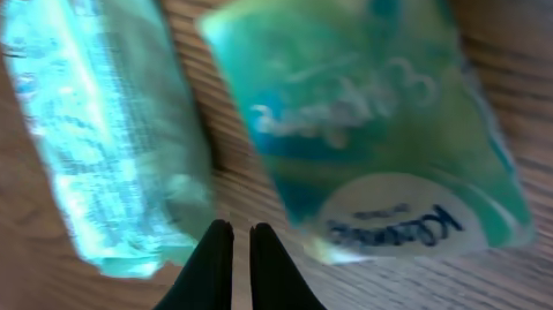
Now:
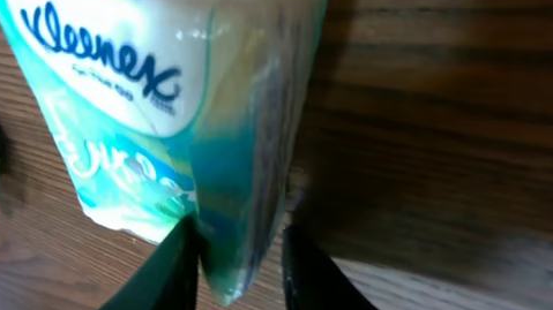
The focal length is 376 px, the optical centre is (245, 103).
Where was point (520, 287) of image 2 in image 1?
out of view
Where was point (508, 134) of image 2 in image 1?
out of view
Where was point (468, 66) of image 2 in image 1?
out of view
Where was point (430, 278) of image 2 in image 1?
out of view
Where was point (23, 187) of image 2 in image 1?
hidden
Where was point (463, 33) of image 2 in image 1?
out of view
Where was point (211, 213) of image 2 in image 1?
moved
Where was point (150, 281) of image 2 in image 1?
on the gripper
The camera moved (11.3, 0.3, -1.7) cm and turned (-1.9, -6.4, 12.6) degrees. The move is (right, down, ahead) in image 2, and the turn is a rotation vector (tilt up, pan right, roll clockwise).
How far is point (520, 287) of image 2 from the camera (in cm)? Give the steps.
Match in image 1: out of view, so can't triangulate
Depth by eye ≈ 7.4 cm
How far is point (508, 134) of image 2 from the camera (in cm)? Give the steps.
Match in image 1: out of view, so can't triangulate
Depth by eye ≈ 6.3 cm
